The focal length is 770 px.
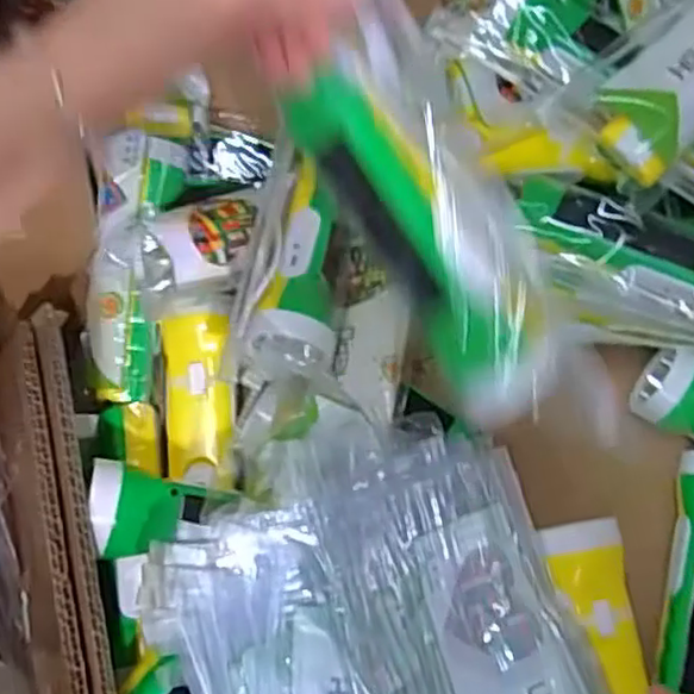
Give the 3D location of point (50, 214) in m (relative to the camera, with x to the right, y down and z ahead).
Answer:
(-0.166, -0.074, 0.441)

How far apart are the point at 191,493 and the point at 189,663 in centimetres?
9.7

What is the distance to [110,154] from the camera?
0.489 m

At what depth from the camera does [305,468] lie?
39.9cm

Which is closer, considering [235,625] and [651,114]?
[235,625]

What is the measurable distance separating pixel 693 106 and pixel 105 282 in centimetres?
35.0

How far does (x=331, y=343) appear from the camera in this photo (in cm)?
44.6

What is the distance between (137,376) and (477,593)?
0.788 ft

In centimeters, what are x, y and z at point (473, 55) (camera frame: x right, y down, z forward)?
(7.8, -17.9, 47.5)

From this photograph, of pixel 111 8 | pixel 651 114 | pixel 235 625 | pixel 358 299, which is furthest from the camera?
pixel 358 299

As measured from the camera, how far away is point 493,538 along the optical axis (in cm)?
43.9

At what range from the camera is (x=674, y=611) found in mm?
452

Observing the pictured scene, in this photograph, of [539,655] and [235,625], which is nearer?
[235,625]

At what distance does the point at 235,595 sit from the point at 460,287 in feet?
0.606

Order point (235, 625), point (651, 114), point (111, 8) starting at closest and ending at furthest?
point (111, 8)
point (235, 625)
point (651, 114)

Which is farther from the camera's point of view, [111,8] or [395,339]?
[395,339]

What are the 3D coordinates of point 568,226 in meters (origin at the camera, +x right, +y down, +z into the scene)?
(0.137, -0.074, 0.474)

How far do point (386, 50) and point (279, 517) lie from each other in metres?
0.225

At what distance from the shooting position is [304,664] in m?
0.379

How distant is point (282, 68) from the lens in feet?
1.025

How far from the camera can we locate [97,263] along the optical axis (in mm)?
471

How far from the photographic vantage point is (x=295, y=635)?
0.382 meters

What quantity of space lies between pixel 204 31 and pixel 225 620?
0.859 ft
